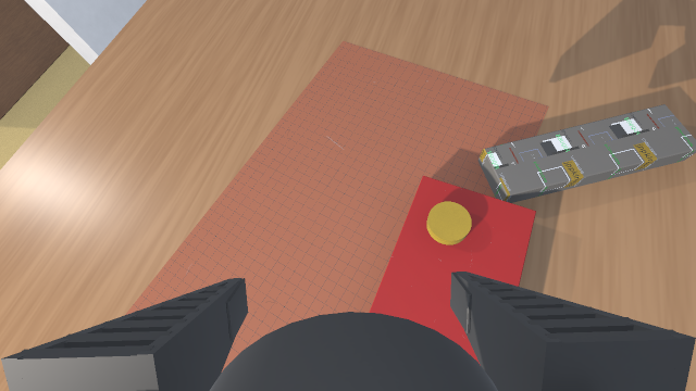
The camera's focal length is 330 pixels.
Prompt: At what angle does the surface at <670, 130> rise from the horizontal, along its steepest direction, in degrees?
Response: 0

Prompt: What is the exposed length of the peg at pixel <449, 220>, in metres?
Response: 0.009

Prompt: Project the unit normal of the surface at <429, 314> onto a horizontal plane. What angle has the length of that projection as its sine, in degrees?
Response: 0

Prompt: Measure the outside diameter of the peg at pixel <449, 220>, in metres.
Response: 0.029

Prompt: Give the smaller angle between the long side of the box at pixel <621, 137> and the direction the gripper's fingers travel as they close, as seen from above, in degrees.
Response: 11

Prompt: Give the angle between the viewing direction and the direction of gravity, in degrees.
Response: 27

